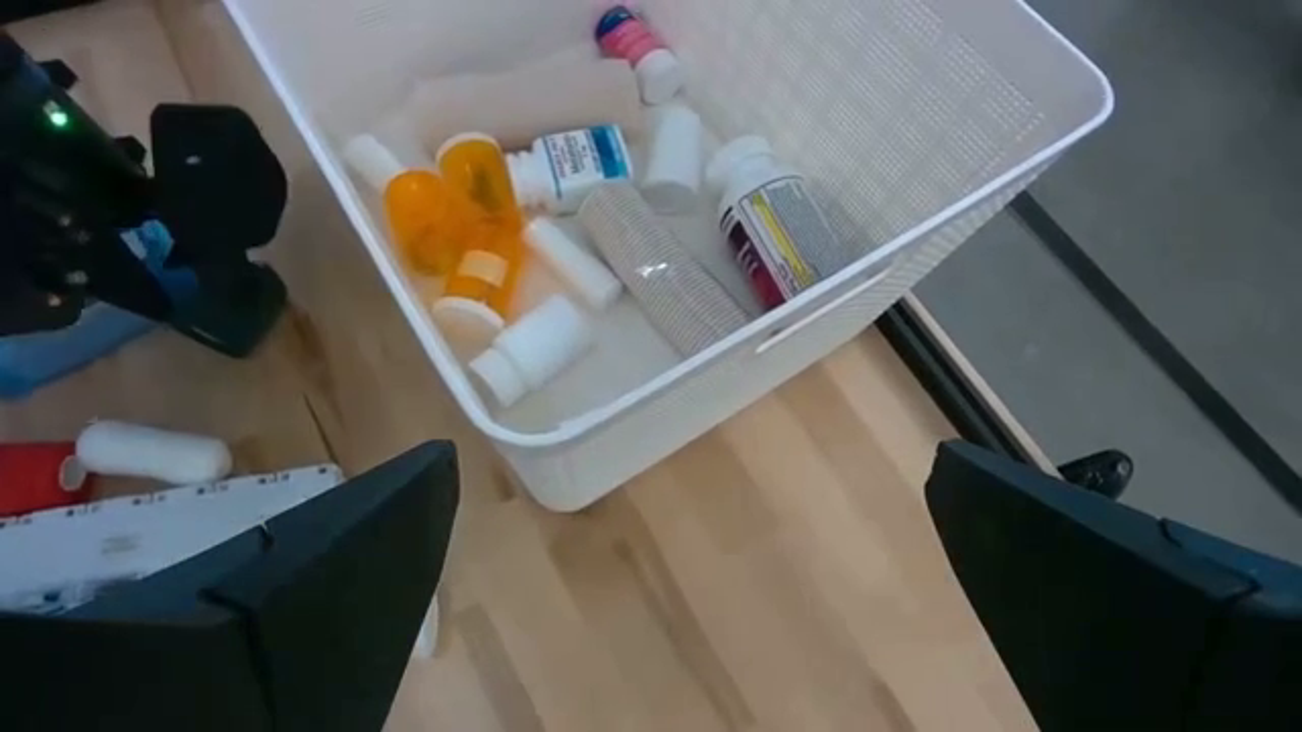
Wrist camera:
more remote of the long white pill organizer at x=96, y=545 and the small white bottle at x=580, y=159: the small white bottle
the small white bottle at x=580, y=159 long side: 0.081 m
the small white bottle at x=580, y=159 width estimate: 0.052 m
